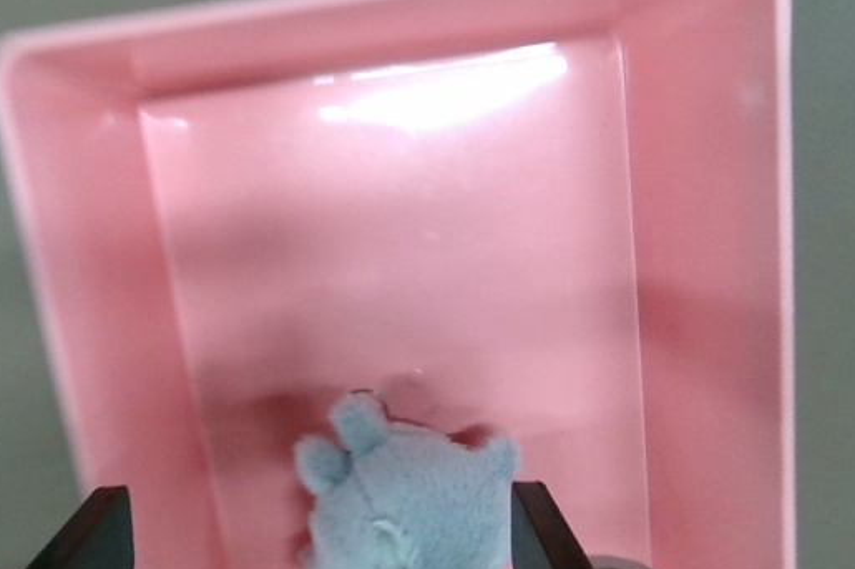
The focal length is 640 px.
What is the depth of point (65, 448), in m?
0.321
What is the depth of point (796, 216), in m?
0.299
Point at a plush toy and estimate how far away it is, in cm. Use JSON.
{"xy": [410, 523], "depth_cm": 25.9}
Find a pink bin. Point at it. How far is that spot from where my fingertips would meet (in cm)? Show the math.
Where the fingertips would meet: pixel (321, 495), depth ≈ 16.4 cm
Pink bin: pixel (483, 193), depth ≈ 29.6 cm
Forward = object depth − fingertip depth = 29.6 − 16.4 = 13.2 cm
Right of the fingertips ≈ 6.6 cm
Down from the fingertips ≈ -9.1 cm
Total distance = √(forward² + right² + down²) = √(13.2² + 6.6² + (-9.1)²) = 17.3 cm
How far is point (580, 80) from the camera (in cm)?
28.7
